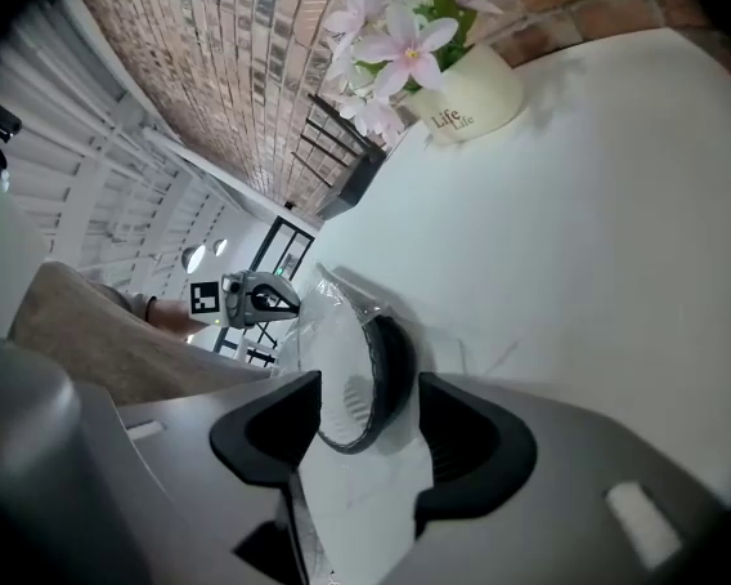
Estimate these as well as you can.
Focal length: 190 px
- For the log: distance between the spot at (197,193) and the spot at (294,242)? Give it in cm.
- 340.1 centimeters.
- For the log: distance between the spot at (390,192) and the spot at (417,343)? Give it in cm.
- 24.6 centimeters.
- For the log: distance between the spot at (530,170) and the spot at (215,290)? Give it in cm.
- 43.3 centimeters.
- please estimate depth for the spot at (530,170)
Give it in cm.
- 10.1 centimeters.
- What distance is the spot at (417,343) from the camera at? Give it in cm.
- 13.5 centimeters.
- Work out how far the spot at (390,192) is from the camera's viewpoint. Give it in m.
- 0.285 meters.
